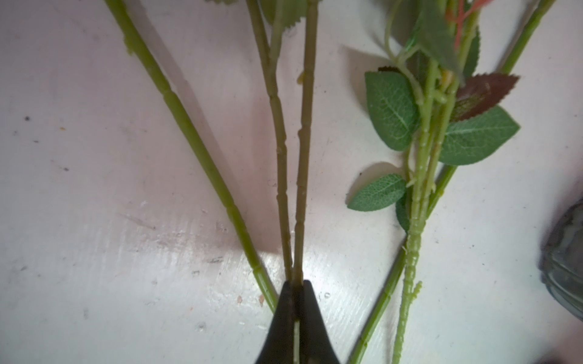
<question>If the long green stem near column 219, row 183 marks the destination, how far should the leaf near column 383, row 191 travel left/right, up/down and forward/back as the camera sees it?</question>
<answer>Left: 8 cm; up: 0 cm; back: 2 cm.</answer>
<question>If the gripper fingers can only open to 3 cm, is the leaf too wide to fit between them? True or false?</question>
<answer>False.</answer>
